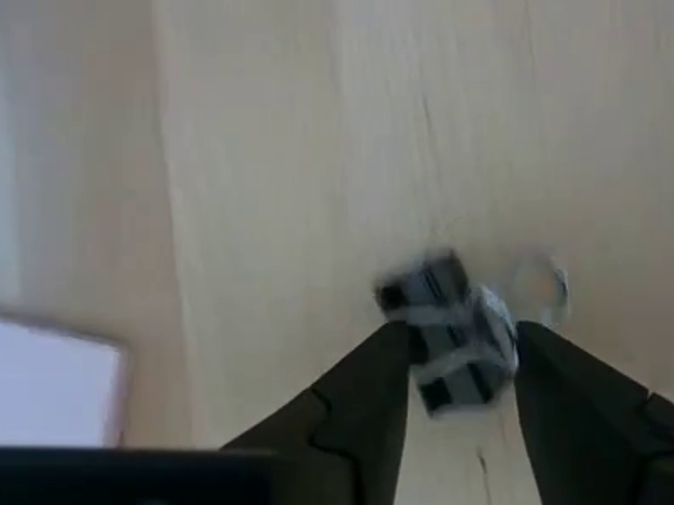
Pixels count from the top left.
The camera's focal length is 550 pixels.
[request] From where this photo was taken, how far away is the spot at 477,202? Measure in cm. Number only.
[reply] 13.2
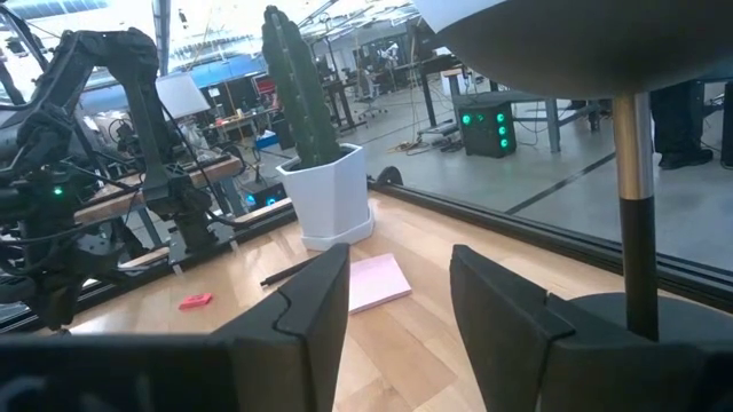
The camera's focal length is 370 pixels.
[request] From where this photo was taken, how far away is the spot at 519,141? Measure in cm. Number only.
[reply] 381.4
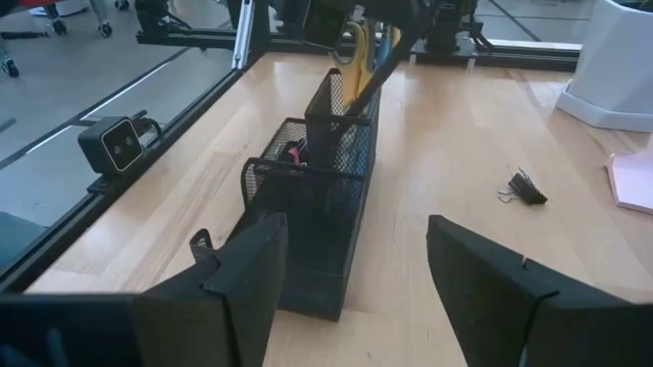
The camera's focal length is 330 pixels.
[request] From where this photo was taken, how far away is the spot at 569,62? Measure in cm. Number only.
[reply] 58.1
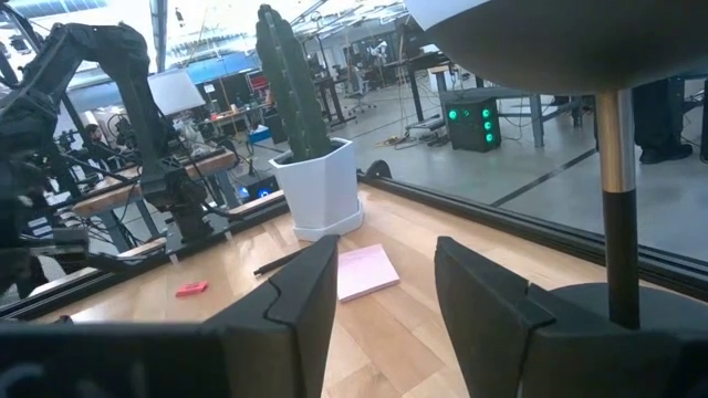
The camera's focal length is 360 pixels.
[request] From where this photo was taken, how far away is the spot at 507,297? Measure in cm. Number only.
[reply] 6.8
